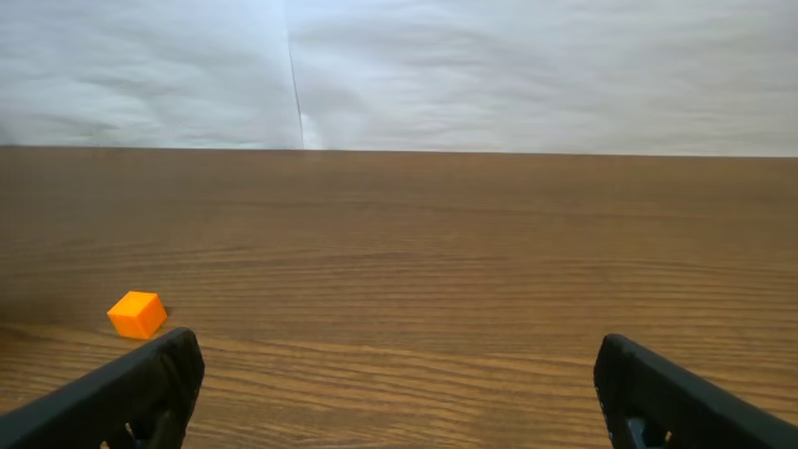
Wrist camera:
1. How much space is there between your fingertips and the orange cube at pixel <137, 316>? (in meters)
Close to 0.300 meters.
